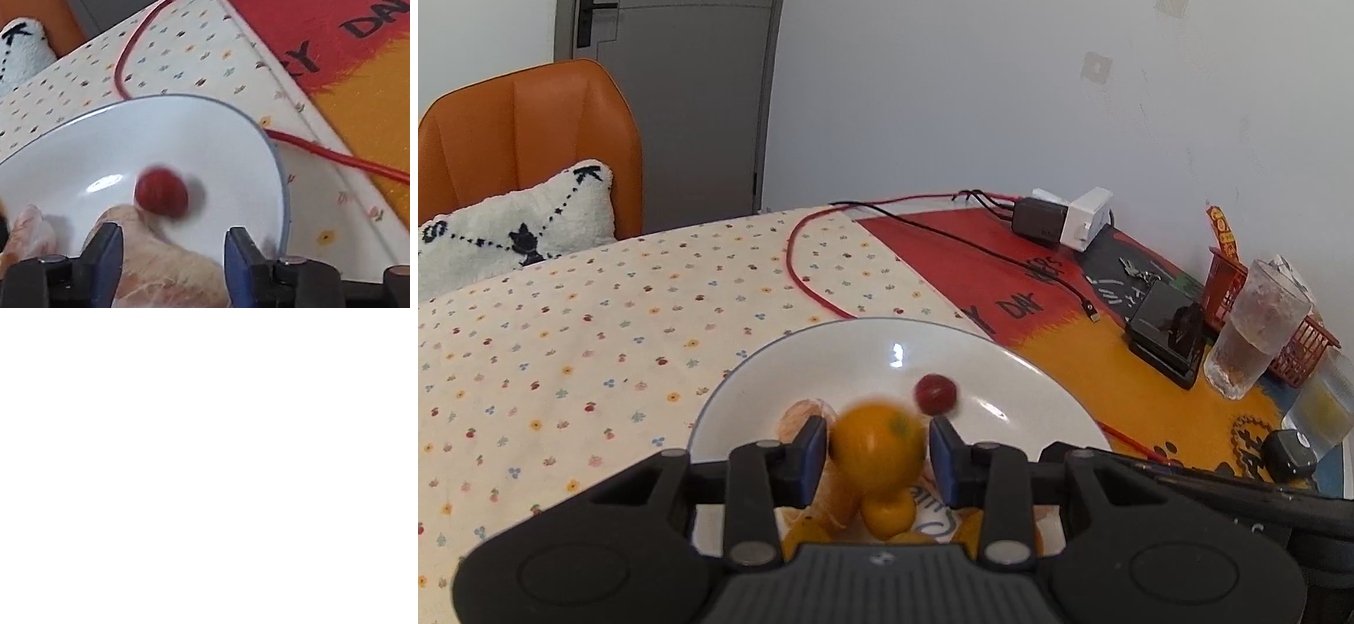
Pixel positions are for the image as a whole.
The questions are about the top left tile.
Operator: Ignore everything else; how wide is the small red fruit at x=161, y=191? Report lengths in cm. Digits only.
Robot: 2.5
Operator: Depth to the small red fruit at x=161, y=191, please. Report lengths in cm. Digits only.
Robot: 22.4
